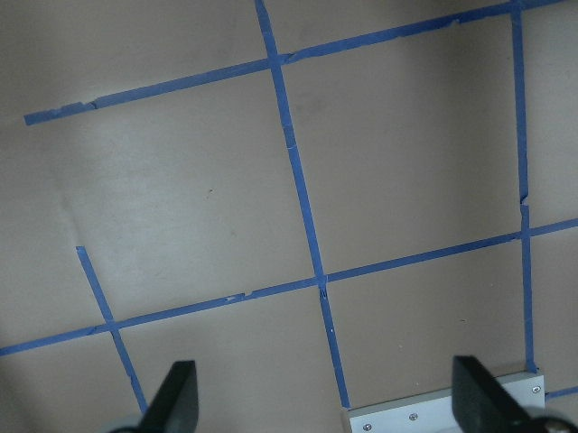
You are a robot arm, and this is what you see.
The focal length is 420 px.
Which of the spot at pixel (251, 354) or the spot at pixel (128, 59) is the shorter distance from the camera? -> The spot at pixel (128, 59) is closer.
What's the depth to the spot at pixel (316, 409)? -> Depth: 0.535 m.
How far is the spot at pixel (310, 158) from where the picture was taken? -> Maybe 0.434 m.
Determine whether the spot at pixel (525, 252) is positioned at a distance of less than 0.7 m from the camera. True or false? -> True.
